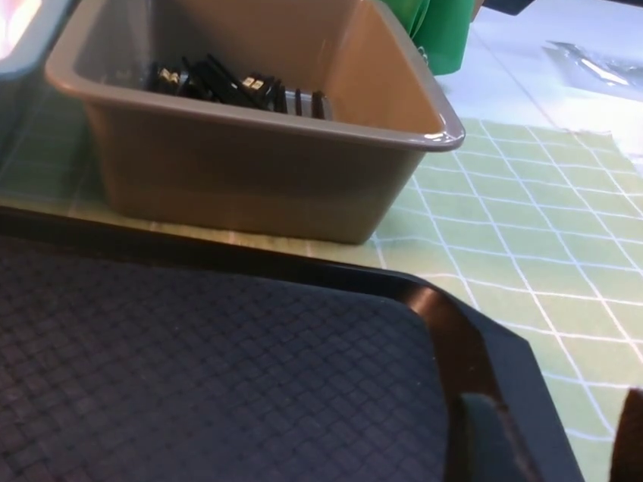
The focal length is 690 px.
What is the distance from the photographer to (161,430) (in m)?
0.272

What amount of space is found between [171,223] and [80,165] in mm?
80

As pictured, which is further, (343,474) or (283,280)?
(283,280)

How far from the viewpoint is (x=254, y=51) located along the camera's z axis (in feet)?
1.872

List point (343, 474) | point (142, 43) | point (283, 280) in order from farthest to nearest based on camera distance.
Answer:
point (142, 43) > point (283, 280) > point (343, 474)

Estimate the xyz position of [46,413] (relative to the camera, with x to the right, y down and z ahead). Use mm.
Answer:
(-110, 69, 272)

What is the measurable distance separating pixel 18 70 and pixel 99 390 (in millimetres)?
167

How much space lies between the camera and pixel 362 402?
0.980ft

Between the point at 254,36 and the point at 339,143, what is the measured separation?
0.832 feet

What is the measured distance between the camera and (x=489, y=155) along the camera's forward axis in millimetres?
555

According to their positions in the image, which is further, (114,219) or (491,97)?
(491,97)

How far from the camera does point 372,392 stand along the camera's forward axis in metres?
0.305

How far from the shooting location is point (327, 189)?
14.78 inches

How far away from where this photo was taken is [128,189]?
0.374 m

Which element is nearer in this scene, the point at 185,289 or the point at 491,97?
the point at 185,289

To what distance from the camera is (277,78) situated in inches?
22.89

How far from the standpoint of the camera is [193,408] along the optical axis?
0.283 metres

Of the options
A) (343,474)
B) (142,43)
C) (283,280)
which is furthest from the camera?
(142,43)

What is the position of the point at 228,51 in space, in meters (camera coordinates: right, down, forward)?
(-0.076, -0.155, 0.570)

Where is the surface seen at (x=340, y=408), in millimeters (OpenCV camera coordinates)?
(8, 72, 294)

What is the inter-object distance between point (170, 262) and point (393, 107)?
18.1cm

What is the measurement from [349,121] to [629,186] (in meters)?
0.224

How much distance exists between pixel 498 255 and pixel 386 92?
0.436 ft
